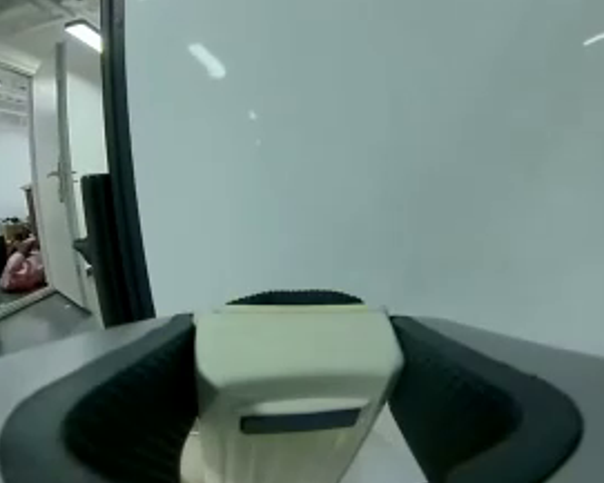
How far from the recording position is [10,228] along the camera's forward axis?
3.127 metres

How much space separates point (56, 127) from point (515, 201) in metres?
3.148

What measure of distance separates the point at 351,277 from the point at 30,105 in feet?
11.105

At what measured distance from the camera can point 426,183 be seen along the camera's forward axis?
0.768 feet

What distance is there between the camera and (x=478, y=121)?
225 millimetres

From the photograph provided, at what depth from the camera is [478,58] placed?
214mm

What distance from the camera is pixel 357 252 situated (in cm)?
24.4

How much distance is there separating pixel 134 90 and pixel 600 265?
421 mm

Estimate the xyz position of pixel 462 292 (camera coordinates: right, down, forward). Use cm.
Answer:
(12.3, 4.3, 25.3)

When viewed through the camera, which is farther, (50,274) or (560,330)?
(50,274)

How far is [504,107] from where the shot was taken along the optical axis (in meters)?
0.223

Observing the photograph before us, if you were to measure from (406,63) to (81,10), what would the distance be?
3.134 meters

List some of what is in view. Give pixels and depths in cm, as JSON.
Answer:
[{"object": "eraser", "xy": [290, 392], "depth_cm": 8.2}]

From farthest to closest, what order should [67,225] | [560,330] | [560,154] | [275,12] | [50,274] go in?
1. [50,274]
2. [67,225]
3. [560,330]
4. [560,154]
5. [275,12]

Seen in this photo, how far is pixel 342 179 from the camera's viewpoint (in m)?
0.232

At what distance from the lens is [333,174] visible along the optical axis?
0.231 m

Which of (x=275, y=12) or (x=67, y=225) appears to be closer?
(x=275, y=12)

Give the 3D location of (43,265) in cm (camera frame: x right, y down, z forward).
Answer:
(-244.7, 34.7, 280.0)
